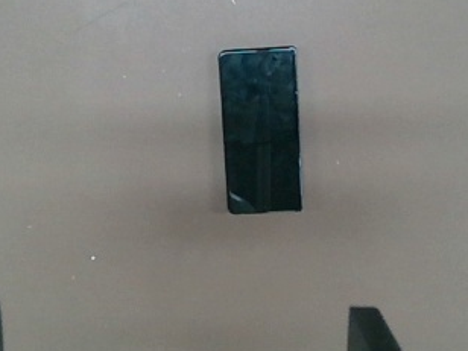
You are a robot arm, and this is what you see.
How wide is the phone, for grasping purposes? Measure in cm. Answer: Looks like 7 centimeters.
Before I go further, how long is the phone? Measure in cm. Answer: 16 centimeters.
